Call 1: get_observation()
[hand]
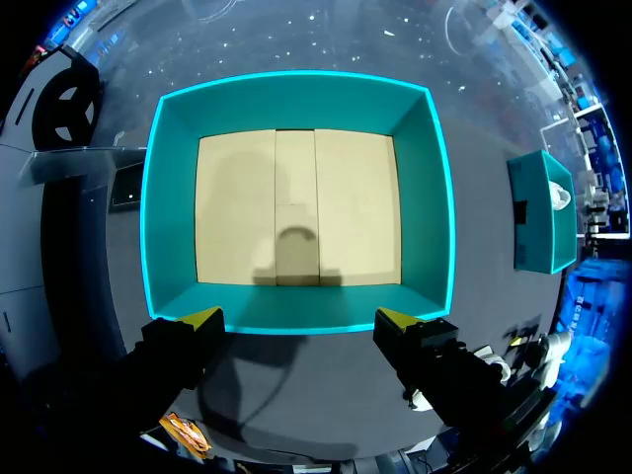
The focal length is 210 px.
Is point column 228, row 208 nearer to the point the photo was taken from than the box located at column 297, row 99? no
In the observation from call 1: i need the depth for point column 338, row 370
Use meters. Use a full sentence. Measured from the camera, point column 338, row 370 is 0.341 metres away.
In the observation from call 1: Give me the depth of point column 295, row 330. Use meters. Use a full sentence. The camera is separated from point column 295, row 330 by 0.196 metres.
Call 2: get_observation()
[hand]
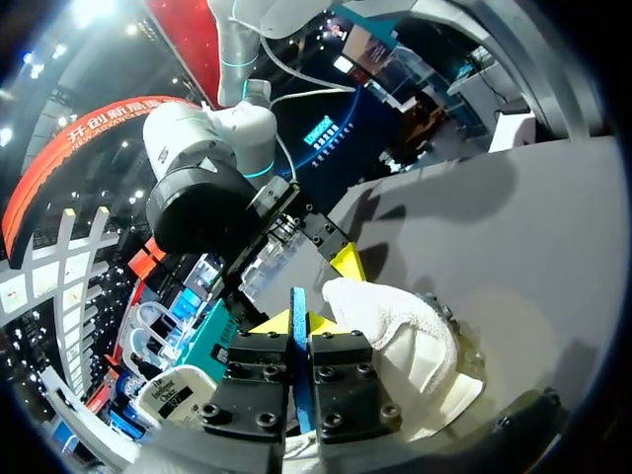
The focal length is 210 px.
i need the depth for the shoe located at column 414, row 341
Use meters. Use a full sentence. The shoe located at column 414, row 341 appears at a camera distance of 0.077 metres.
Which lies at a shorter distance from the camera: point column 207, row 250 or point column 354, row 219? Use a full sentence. Comparing how far point column 207, row 250 and point column 354, row 219 are from the camera, the nearer is point column 207, row 250.
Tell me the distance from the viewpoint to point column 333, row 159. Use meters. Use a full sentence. Point column 333, row 159 has a depth from the camera of 2.271 metres.
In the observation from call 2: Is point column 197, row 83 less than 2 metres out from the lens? no
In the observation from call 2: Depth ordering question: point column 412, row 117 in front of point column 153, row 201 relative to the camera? no
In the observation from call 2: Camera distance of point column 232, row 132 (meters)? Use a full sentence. The photo places point column 232, row 132 at a depth of 0.254 metres.
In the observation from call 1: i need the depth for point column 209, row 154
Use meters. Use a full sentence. Relative to the camera, point column 209, row 154 sits at a depth of 0.324 metres.
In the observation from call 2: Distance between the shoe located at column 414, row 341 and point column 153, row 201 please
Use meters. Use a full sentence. The estimated distance from point column 153, row 201 to the shoe located at column 414, row 341 is 0.175 metres.
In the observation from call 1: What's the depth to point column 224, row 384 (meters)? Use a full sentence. In camera coordinates, point column 224, row 384 has a depth of 0.336 metres.
